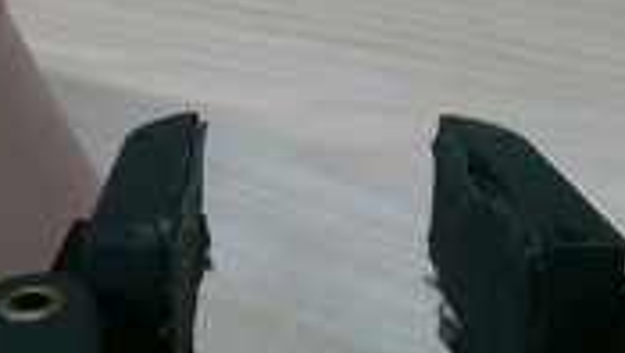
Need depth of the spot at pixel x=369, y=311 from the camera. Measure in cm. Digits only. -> 21.9
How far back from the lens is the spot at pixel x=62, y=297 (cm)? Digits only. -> 7.0
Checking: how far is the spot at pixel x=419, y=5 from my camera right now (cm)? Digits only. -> 28.2
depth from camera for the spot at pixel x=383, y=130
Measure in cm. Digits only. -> 25.3
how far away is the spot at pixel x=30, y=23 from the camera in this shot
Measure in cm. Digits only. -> 30.0
